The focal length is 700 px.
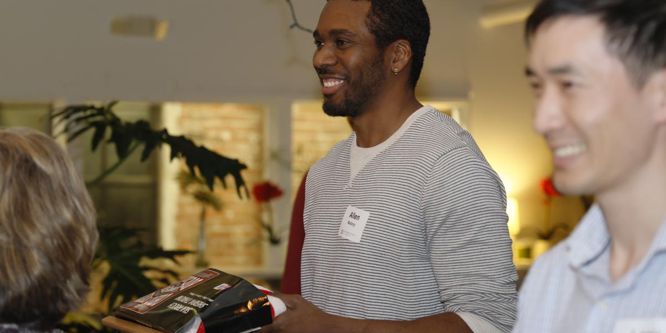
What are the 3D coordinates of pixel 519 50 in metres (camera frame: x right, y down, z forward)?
(1.63, -1.02, 6.15)

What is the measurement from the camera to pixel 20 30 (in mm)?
4914

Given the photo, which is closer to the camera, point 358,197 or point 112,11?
point 358,197

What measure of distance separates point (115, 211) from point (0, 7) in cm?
213

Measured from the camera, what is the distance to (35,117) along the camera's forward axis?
5766 millimetres

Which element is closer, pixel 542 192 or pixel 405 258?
pixel 405 258

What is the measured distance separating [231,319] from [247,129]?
15.1 ft

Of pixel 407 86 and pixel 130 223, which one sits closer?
pixel 407 86

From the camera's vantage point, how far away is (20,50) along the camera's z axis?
16.2 ft

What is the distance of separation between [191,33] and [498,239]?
4.15 m

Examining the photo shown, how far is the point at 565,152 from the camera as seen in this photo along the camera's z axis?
35.6 inches

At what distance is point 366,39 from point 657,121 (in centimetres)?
100

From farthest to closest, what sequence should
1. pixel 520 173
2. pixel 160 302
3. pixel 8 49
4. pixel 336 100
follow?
pixel 520 173
pixel 8 49
pixel 336 100
pixel 160 302

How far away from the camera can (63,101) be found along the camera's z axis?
5.08 m

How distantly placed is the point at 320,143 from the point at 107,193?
2.01 meters

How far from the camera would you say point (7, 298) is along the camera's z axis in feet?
3.99

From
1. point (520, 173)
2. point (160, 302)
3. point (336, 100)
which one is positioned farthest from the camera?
point (520, 173)

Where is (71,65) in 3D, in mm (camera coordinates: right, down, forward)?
(-1866, -720, 5031)

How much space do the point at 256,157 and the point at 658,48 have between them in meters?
5.14

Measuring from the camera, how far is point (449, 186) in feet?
5.01

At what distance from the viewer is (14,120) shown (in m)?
5.86

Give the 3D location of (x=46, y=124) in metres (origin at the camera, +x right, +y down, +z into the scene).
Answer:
(-2.13, -0.32, 5.23)

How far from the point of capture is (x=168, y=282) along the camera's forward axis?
9.95 feet
